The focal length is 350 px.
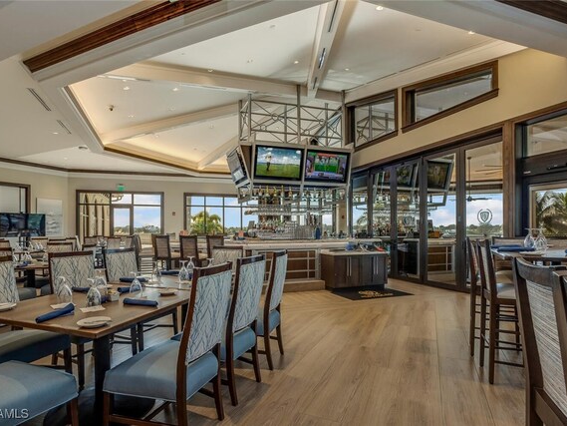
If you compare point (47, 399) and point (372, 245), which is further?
point (372, 245)

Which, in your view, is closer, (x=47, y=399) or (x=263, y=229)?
(x=47, y=399)

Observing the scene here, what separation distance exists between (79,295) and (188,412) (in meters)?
1.26

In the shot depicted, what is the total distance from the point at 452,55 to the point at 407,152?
2015 millimetres

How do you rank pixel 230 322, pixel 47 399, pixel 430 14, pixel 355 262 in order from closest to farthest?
pixel 47 399 → pixel 230 322 → pixel 430 14 → pixel 355 262

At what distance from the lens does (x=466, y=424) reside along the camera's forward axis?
7.74 feet

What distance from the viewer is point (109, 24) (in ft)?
13.4

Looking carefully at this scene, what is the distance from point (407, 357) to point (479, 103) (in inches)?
189

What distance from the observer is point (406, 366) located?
10.8 ft

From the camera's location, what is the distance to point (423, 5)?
370 centimetres

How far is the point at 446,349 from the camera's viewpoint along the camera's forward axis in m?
3.72

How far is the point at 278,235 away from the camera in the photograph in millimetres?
8085

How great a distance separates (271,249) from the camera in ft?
22.0

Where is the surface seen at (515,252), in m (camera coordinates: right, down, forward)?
(2.18, 0.38, 3.36)

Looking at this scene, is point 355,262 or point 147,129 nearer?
point 355,262

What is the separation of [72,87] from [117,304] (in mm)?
5858

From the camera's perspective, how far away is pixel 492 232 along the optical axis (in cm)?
613

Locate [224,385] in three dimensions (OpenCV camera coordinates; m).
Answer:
(-0.48, 1.41, 2.90)

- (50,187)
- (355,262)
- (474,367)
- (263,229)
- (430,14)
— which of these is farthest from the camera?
(50,187)

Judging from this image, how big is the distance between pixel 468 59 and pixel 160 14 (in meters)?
5.31

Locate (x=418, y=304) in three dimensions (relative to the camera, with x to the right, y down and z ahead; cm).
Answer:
(217, 148, 576)

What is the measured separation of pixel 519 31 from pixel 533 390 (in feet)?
14.0

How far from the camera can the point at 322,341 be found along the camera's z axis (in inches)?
157
